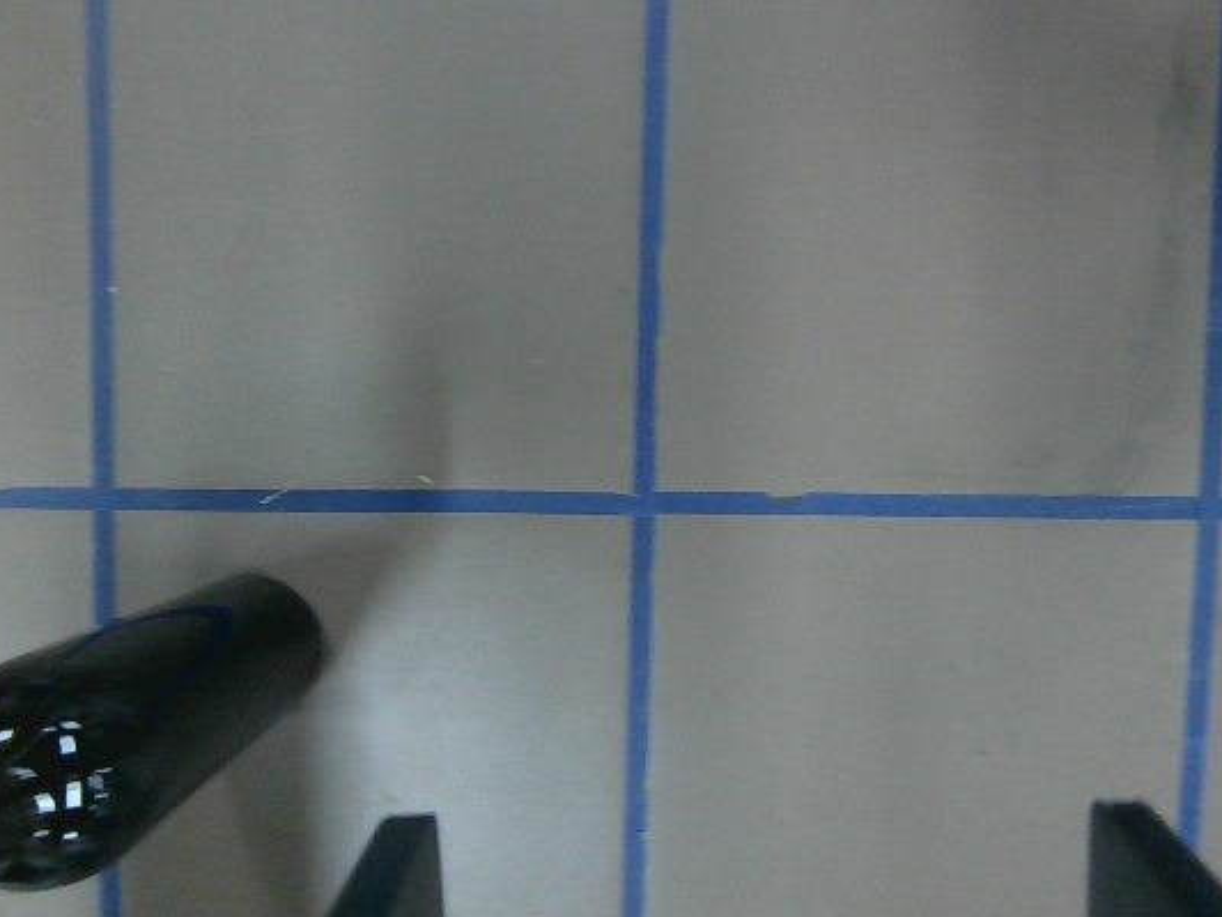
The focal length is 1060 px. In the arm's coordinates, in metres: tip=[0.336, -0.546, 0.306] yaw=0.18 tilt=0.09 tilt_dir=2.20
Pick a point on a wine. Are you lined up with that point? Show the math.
Wine: pixel (93, 731)
Going straight down, the gripper lands at: (737, 565)
Offset right in the image ≈ -0.193 m
Offset up in the image ≈ -0.027 m
Image right, in the arm's axes = (cos(yaw), sin(yaw)) = (cos(0.18), sin(0.18)) = (0.984, 0.179)
Image up, in the arm's axes = (-sin(yaw), cos(yaw)) = (-0.179, 0.984)
Move = offset right × image right + offset up × image up = -0.193 × (0.984, 0.179) + (-0.027) × (-0.179, 0.984) = (-0.185, -0.061) m
New position = tip + move = (0.336, -0.546) + (-0.185, -0.061) = (0.151, -0.607) m
Distance to move = √((-0.185)² + (-0.061)²) = 0.195 m
Lined up (within 0.02 m)? 0.195 ≥ 0.02, so no
